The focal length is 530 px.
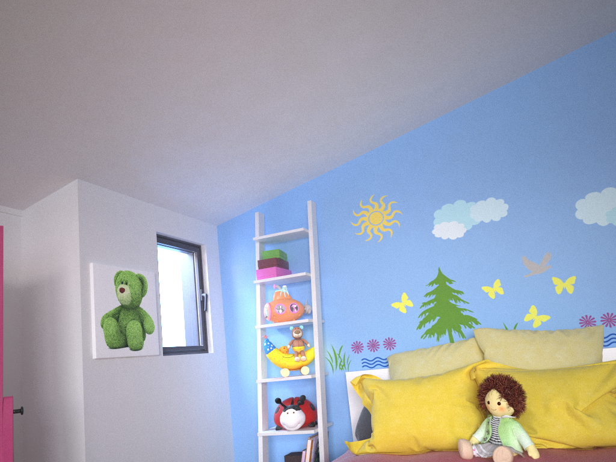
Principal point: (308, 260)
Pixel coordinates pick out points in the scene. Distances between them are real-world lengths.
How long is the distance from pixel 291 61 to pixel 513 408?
5.32ft

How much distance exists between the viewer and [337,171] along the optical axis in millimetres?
3308

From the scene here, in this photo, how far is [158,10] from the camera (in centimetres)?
171

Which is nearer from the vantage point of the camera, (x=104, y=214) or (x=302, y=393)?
(x=104, y=214)

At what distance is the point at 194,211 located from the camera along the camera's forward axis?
3.26 meters

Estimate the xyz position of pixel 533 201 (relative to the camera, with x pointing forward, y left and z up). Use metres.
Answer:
(2.85, -1.20, 0.32)

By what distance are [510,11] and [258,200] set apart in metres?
1.76

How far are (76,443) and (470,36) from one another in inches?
98.8

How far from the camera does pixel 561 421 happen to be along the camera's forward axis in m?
2.01

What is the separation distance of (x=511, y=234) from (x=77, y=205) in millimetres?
2204

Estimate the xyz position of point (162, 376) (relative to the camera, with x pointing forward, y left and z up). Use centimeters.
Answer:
(282, 77, -62)

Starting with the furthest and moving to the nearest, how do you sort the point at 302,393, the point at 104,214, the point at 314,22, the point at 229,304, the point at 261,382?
1. the point at 229,304
2. the point at 302,393
3. the point at 261,382
4. the point at 104,214
5. the point at 314,22

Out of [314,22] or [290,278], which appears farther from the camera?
[290,278]

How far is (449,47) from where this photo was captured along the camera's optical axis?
8.04ft

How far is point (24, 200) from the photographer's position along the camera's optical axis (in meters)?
2.53

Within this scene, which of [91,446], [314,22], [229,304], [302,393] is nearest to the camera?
[314,22]

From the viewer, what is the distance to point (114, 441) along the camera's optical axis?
96.0 inches

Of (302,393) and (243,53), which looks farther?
(302,393)

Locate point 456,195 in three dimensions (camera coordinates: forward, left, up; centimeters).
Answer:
(301, -84, 36)

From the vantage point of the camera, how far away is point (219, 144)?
261cm

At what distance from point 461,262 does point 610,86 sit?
3.87 feet

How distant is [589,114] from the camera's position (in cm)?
280

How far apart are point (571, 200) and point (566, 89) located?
61cm
